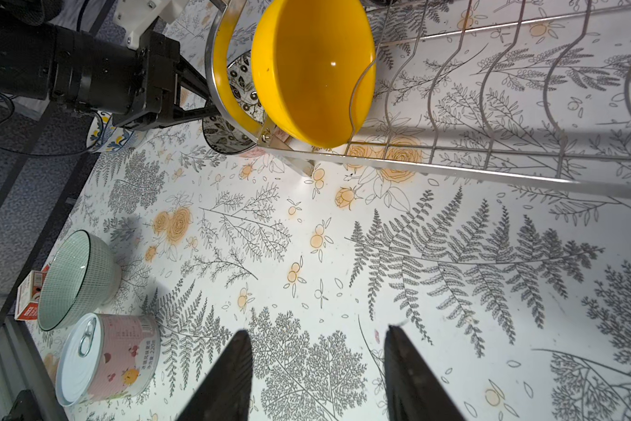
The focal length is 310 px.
Q1. For alignment with the yellow bowl at <311, 46>, what lateral step should the arm take?
A1. 4 mm to the left

Q2. What's the left/right, up/down, in/out move that gets the jaws onto the dish rack at <454, 121>?
A2. 110 mm to the right, 7 mm up, 178 mm forward

Q3. The yellow bowl at <311, 46>: how far in front of the fingers, along the direction the hand points?
A3. approx. 183 mm

Q4. If I want the jaws centered on the yellow bowl at <311, 46> vertically in the wrist view, how far up or down do I go?
A4. 60 mm up

